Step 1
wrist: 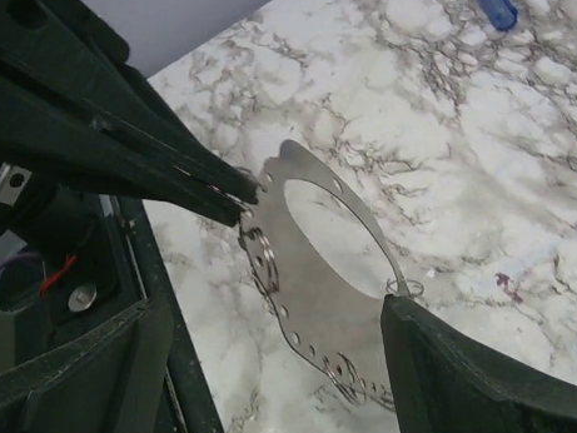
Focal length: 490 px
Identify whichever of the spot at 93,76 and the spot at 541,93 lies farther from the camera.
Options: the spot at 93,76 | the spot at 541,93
the spot at 541,93
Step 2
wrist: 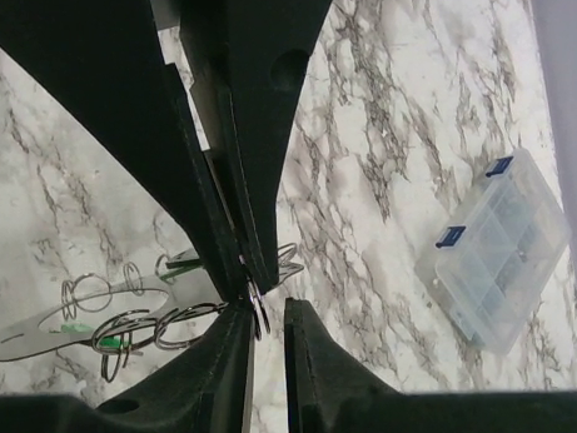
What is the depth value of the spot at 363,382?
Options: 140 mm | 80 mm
80 mm
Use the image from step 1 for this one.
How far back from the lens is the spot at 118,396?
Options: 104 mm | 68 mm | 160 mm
104 mm
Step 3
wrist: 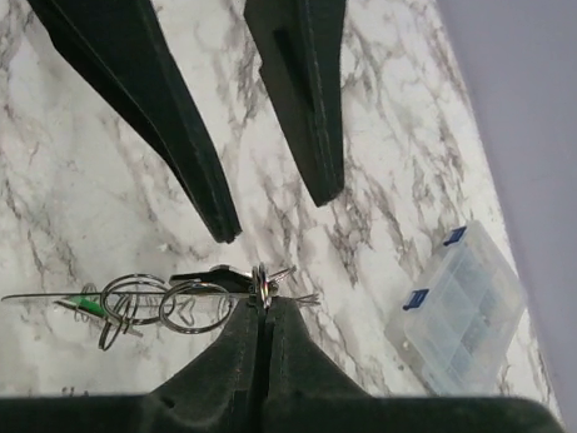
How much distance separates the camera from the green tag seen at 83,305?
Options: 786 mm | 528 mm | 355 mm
355 mm
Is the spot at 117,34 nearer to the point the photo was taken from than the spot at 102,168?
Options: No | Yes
Yes
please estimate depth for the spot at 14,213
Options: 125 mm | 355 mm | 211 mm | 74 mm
355 mm
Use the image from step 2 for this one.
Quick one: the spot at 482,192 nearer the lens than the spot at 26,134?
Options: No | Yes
No
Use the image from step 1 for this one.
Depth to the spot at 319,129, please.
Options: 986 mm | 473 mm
473 mm
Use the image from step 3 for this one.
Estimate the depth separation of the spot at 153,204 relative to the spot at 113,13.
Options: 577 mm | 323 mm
323 mm
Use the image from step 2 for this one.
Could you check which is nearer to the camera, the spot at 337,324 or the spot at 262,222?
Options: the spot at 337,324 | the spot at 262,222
the spot at 262,222
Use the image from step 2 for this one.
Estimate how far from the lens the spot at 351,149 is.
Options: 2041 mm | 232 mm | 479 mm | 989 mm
479 mm
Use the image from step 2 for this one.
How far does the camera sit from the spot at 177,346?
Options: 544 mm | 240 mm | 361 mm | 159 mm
361 mm
